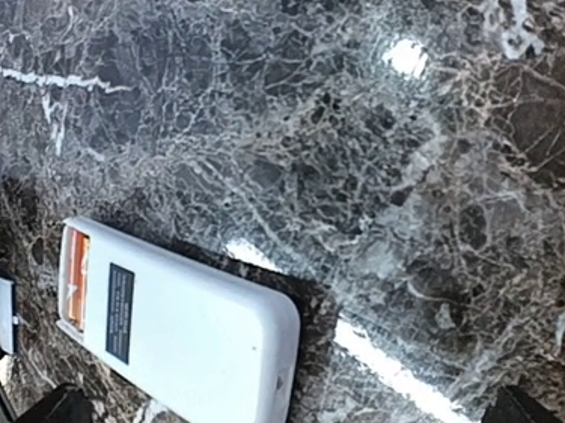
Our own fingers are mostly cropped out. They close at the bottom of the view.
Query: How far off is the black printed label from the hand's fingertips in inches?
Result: Around 4.3 inches
